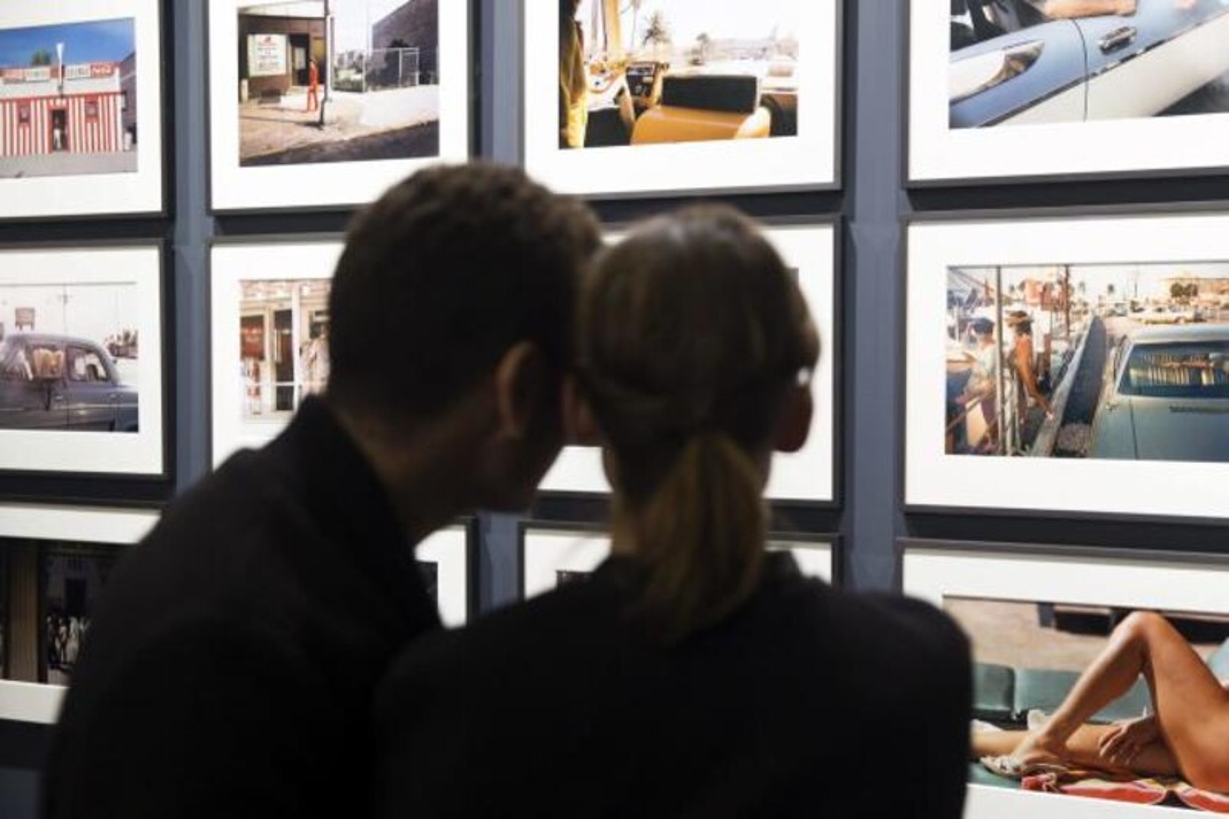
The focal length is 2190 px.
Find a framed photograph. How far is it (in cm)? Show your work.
Location: (592, 550)
Opposite edges: (518, 557), (834, 553)
Apparent size = sqrt((834 - 518)**2 + (557 - 553)**2) = 316 px
Real size ~ 39.2 cm
Distance = focal length * real size / apparent size = 2190 * 39.2 / 316 = 271.7 cm
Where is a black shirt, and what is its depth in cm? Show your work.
Location: (679, 707)
Opposite edges: (375, 721), (965, 698)
Apparent size = sqrt((965 - 375)**2 + (721 - 698)**2) = 590 px
Real size ~ 40.7 cm
Distance = focal length * real size / apparent size = 2190 * 40.7 / 590 = 151.1 cm
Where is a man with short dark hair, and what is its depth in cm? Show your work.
Location: (334, 520)
Opposite edges: (135, 815), (546, 192)
Apparent size = sqrt((546 - 135)**2 + (815 - 192)**2) = 746 px
Real size ~ 56.2 cm
Distance = focal length * real size / apparent size = 2190 * 56.2 / 746 = 165.0 cm
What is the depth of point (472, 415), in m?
1.69
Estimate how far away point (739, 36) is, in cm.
259.6
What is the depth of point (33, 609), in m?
3.03
